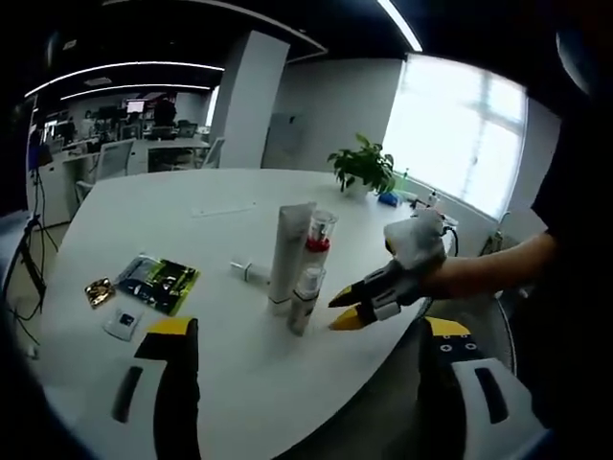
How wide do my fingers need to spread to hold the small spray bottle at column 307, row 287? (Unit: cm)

3.2 centimetres or so.

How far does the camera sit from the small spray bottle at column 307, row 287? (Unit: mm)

Approximately 246 millimetres.

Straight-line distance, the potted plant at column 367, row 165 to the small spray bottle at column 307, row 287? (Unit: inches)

Approximately 36.6 inches.

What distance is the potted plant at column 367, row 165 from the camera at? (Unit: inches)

40.0 inches from the camera.

